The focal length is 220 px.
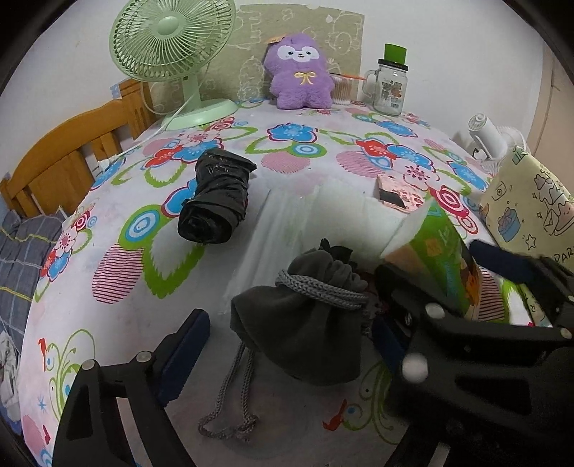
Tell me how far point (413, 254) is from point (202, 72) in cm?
59.8

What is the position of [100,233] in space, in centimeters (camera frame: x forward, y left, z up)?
(16.1, 19.0, 1.8)

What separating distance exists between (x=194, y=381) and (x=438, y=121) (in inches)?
35.17

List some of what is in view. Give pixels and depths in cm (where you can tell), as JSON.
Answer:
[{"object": "dark grey drawstring pouch", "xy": [301, 323], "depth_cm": 8.0}, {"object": "cotton swab tub", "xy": [341, 90], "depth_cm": 40.8}, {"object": "purple plush toy", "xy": [300, 72], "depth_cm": 33.7}, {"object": "green lid", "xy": [395, 54]}, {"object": "green fan", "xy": [172, 47]}, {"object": "rolled black plastic bag", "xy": [215, 198], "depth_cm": 13.6}]

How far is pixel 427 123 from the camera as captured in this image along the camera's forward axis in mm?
425

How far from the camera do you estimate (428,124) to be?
0.42 metres

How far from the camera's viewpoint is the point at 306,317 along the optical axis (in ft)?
0.27

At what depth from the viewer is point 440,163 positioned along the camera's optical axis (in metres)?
0.26

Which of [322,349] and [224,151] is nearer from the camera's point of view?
[322,349]

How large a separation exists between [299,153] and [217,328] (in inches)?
8.21

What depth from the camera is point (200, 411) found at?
0.272 feet

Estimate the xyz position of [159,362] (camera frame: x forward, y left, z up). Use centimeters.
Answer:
(6.5, 4.9, -4.2)

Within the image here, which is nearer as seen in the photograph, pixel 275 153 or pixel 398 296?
pixel 398 296

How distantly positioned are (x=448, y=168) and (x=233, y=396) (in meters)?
0.36

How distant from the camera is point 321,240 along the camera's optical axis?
0.348 feet

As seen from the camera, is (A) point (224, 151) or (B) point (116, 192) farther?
(B) point (116, 192)

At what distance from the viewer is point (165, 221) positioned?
0.553 feet

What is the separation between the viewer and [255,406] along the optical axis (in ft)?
0.29
